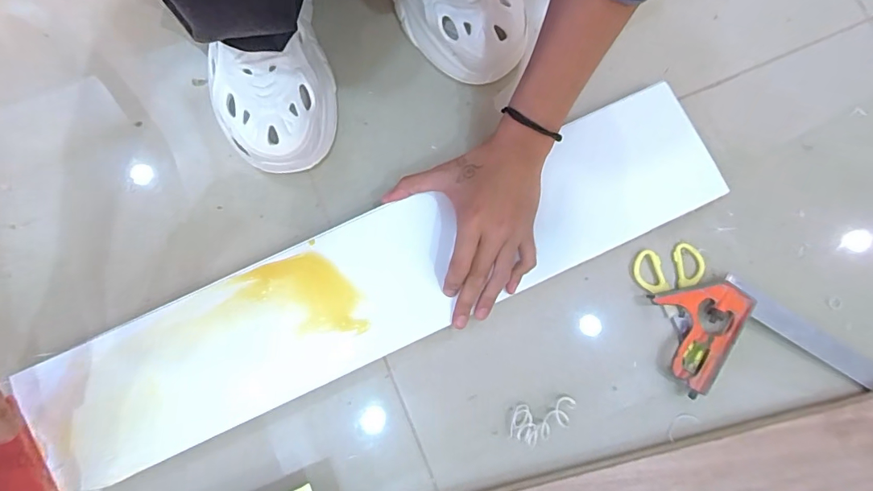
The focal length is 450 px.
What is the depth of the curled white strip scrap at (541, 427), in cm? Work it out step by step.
Endpoints: (510, 419), (576, 406)
Real span ≈ 6.0 cm
Span in the image = √((576 − 510)² + (419 − 406)²) = 67 px
Distance = focal length × real span / span in the image = 450 × 6.0 / 67 = 40.3 cm
